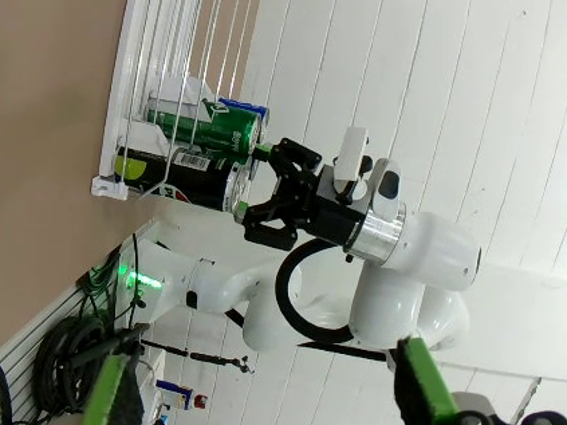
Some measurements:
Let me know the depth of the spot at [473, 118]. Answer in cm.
202.7 centimeters
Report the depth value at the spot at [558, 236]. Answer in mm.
2116 millimeters
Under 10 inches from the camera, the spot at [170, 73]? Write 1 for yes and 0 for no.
0
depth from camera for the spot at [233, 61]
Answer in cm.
98.2 centimeters
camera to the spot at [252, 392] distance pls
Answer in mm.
2473 millimeters
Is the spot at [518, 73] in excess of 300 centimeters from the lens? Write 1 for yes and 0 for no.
0
